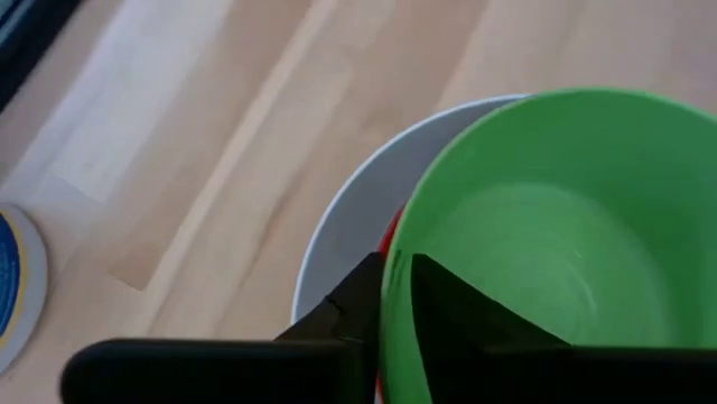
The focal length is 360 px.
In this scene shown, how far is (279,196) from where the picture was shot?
19.0cm

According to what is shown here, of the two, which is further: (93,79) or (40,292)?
(93,79)

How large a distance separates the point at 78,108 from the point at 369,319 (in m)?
0.239

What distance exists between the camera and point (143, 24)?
0.221 meters

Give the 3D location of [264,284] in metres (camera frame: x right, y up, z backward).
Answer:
(-0.049, -0.039, -0.182)

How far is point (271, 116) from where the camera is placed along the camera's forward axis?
0.657ft

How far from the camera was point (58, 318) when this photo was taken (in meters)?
0.187

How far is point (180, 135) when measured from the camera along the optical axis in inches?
8.03

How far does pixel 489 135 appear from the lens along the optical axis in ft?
0.332

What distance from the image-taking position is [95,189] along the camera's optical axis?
0.203 m

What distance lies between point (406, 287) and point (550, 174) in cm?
6.2

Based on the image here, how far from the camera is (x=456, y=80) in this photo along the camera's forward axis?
0.193 m

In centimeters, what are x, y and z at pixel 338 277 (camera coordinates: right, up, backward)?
(-1.1, -3.5, -17.7)

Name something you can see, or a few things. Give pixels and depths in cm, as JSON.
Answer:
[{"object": "green bowl", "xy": [559, 236], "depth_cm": 12.1}]

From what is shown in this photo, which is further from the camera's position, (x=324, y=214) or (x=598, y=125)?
(x=324, y=214)

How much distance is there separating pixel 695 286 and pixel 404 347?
0.094 meters

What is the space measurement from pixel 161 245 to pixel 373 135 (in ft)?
0.415

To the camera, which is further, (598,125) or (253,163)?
(253,163)
